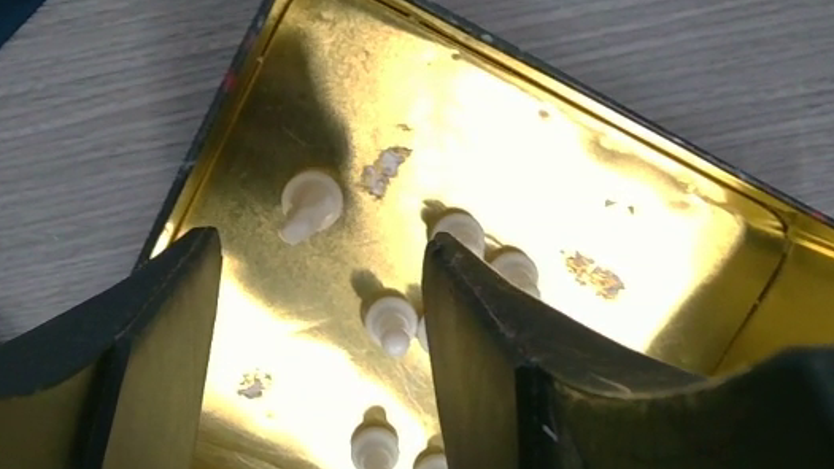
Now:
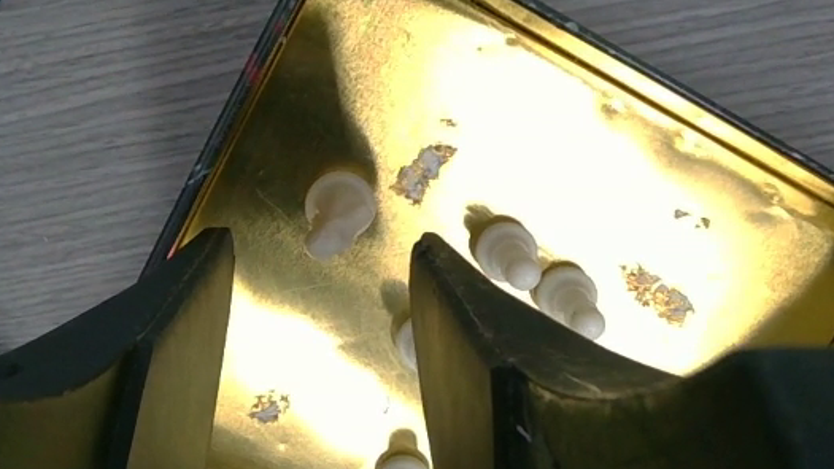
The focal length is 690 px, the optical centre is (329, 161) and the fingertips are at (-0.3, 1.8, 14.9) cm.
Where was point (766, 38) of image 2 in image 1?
[676, 50]
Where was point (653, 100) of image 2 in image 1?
[581, 105]
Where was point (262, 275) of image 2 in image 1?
[246, 265]
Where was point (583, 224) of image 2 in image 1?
[526, 214]
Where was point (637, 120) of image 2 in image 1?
[569, 121]
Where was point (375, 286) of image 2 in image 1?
[345, 273]
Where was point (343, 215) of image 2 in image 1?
[312, 208]
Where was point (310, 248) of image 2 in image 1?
[287, 240]
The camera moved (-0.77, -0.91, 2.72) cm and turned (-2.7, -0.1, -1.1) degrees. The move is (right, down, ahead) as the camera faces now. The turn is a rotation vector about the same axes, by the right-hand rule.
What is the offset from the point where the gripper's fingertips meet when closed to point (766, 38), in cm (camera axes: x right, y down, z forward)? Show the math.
Same point in image 1: (676, 50)
Lens distortion: small
Corrected for the turn = (676, 50) rotated by (2.7, 0.1, 1.1) degrees = (683, 23)
Shift in x = 683 − 766 = -83 px
Pixels from centre = 683 − 329 = 354 px
Depth = (focal length × move right − pixels from centre × move ahead) ÷ shift = (690 × (-0.77) − 354 × 2.72) ÷ (-83) = (-531.3 − 962.88) ÷ (-83) = -1494.18 ÷ (-83) = 18.0 cm
Right of the camera = (x − centre x) × depth ÷ focal length = (766 − 329) × 18.0 ÷ 690 = 11.4 cm
Down from the camera = (y − centre y) × depth ÷ focal length = (38 − 161) × 18.0 ÷ 690 = -3.2 cm
Offset = (right, down, depth) − fingertips = (11.4, -3.2, 18.0) − (-0.3, 1.8, 14.9) = (11.7, -5.0, 3.1) cm
Between the fingers? no
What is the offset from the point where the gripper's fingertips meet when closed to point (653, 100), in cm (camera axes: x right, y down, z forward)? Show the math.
Same point in image 1: (581, 105)
Lens distortion: small
Corrected for the turn = (581, 105) rotated by (2.7, 0.1, 1.1) degrees = (585, 77)
Shift in x = 585 − 653 = -68 px
Pixels from centre = 585 − 329 = 256 px
Depth = (focal length × move right − pixels from centre × move ahead) ÷ shift = (690 × (-0.77) − 256 × 2.72) ÷ (-68) = (-531.3 − 696.32) ÷ (-68) = -1227.62 ÷ (-68) = 18.1 cm
Right of the camera = (x − centre x) × depth ÷ focal length = (653 − 329) × 18.1 ÷ 690 = 8.5 cm
Down from the camera = (y − centre y) × depth ÷ focal length = (100 − 161) × 18.1 ÷ 690 = -1.6 cm
Offset = (right, down, depth) − fingertips = (8.5, -1.6, 18.1) − (-0.3, 1.8, 14.9) = (8.8, -3.4, 3.2) cm
Between the fingers? no
